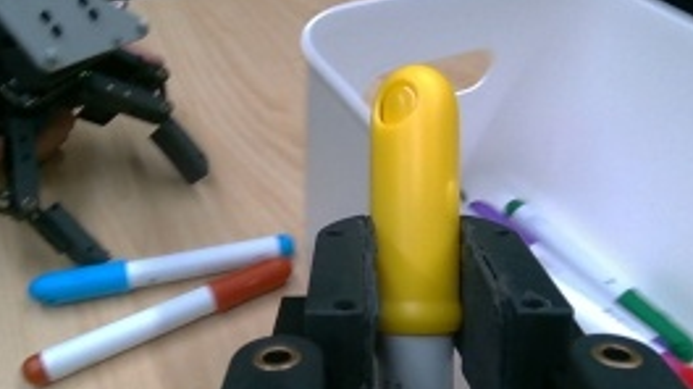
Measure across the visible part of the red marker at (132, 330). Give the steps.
True size ≈ 13.4 cm
Opposite edges: (24, 376), (290, 265)
Size in pixels = √((290 - 24)² + (376 - 265)²) = 288 px
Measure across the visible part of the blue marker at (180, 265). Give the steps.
True size ≈ 13.3 cm
Opposite edges: (30, 292), (293, 246)
Size in pixels = √((293 - 30)² + (292 - 246)²) = 267 px
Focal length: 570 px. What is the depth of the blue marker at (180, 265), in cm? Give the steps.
Depth = focal length · true size / size in pixels = 570 · 13.3 / 267 = 28.4 cm
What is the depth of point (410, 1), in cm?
25.1
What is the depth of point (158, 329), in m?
0.280
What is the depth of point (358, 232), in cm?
10.2
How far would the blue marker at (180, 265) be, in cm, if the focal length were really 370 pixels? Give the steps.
Depth = focal length · true size / size in pixels = 370 · 13.3 / 267 = 18.4 cm
